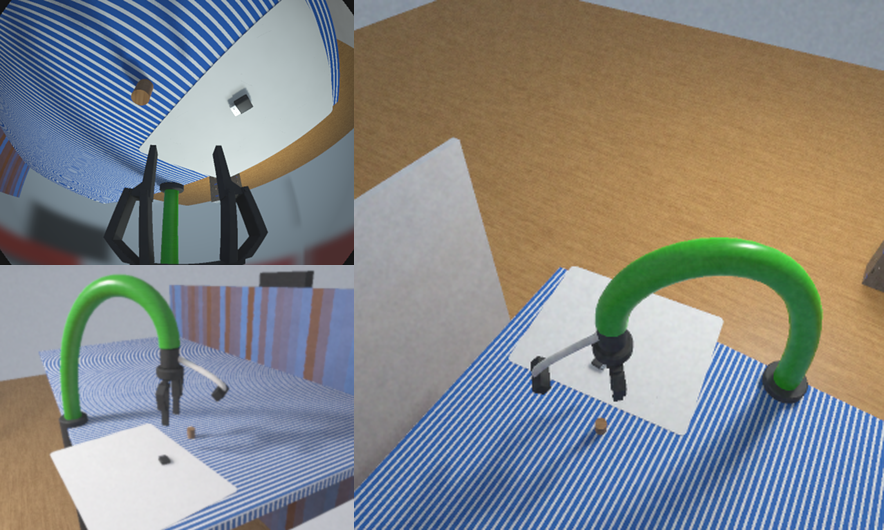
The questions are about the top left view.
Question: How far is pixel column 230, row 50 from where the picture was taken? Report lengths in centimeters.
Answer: approx. 12.5 centimeters

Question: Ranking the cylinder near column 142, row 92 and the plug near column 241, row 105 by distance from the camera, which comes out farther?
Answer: the plug

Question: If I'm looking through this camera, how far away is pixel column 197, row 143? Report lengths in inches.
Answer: approx. 10.2 inches

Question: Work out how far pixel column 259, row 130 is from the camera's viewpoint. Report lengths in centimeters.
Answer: approx. 22.6 centimeters

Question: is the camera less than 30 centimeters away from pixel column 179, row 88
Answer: yep

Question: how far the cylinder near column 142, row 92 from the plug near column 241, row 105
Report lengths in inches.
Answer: approx. 5.3 inches

